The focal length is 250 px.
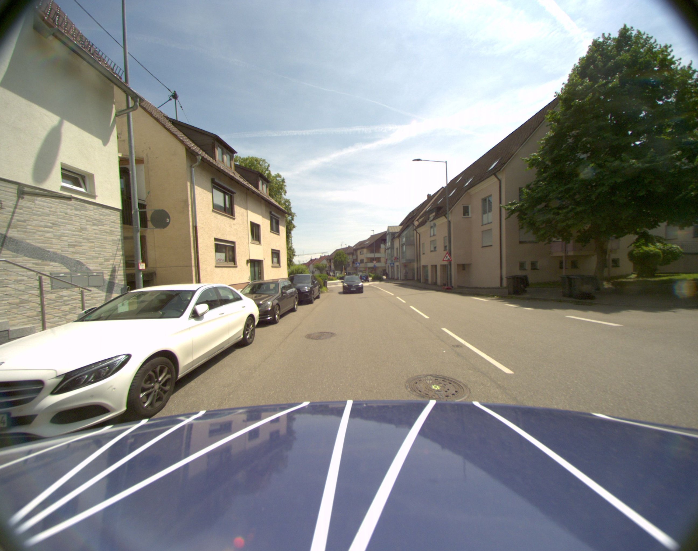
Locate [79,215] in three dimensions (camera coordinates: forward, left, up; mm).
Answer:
(6000, 6641, 1542)

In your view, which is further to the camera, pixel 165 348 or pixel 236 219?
pixel 236 219

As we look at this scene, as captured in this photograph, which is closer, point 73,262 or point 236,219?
point 73,262

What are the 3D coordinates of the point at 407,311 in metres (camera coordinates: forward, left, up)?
(10.60, -2.45, -1.42)

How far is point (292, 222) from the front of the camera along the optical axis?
106 feet

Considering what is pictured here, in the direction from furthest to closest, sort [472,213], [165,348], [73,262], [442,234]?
1. [442,234]
2. [472,213]
3. [73,262]
4. [165,348]

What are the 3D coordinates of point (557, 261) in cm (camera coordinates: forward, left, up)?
(1811, -1526, 124)

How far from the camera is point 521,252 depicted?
18.0 m

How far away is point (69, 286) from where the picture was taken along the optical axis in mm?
5765

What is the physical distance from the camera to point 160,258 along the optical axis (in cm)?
1040

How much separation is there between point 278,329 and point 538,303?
38.9ft

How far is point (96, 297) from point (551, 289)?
21.0 meters

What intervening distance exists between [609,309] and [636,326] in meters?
3.42

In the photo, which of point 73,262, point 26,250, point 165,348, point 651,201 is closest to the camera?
point 165,348

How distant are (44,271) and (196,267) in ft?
17.1

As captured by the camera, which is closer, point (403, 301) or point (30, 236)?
point (30, 236)

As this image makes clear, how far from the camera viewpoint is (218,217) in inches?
483

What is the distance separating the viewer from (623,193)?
35.9 ft

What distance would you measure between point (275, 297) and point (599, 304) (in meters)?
13.1

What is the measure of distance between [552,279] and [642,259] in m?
4.55

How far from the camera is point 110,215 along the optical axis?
6.79m

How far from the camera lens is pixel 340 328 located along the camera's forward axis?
7628 millimetres

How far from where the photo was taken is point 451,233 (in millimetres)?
22633
